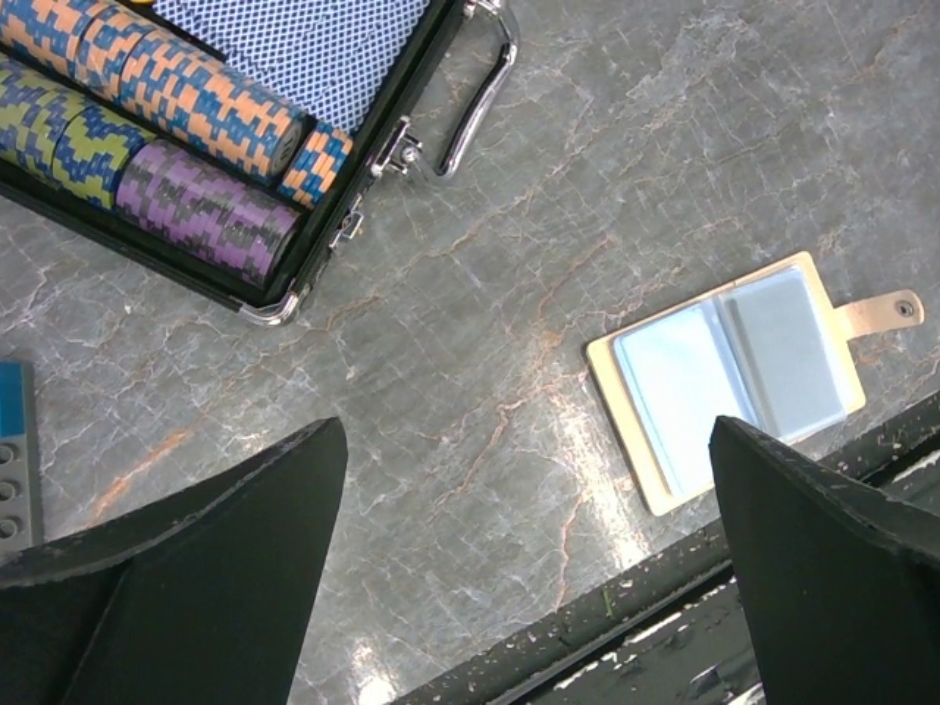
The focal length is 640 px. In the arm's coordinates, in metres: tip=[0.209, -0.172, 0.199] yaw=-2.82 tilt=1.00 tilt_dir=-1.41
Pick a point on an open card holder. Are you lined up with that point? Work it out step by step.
Open card holder: pixel (726, 366)
Spot straight below the gripper: (446, 426)
Error right in the picture ≈ 0.159 m
Error up in the picture ≈ 0.034 m
Picture right, in the arm's axes = (cos(yaw), sin(yaw)) = (cos(-2.82), sin(-2.82)) = (-0.949, -0.316)
Picture up, in the arm's axes = (-sin(yaw), cos(yaw)) = (0.316, -0.949)
Move = error right × picture right + error up × picture up = 0.159 × (-0.949, -0.316) + 0.034 × (0.316, -0.949) = (-0.140, -0.083) m
New position = tip + move = (0.209, -0.172) + (-0.140, -0.083) = (0.069, -0.255) m
Distance to move = √((-0.140)² + (-0.083)²) = 0.163 m
Lined up (within 0.02 m)? 0.163 ≥ 0.02, so no
